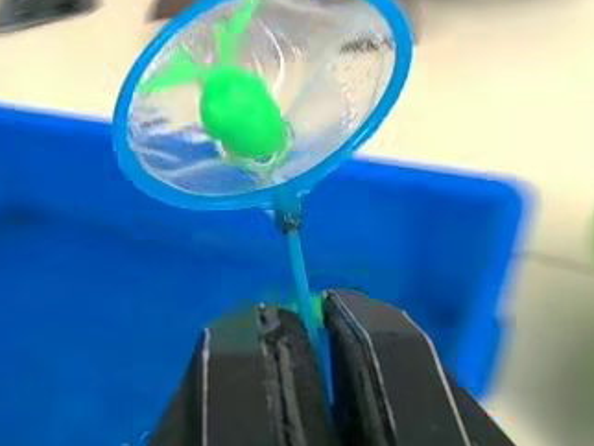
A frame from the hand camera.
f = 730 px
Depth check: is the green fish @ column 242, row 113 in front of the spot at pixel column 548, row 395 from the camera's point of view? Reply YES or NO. YES
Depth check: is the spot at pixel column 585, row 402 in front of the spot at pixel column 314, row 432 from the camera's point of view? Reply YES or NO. NO
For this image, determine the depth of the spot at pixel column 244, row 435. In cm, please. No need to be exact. 6
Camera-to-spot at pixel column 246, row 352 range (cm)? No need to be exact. 7
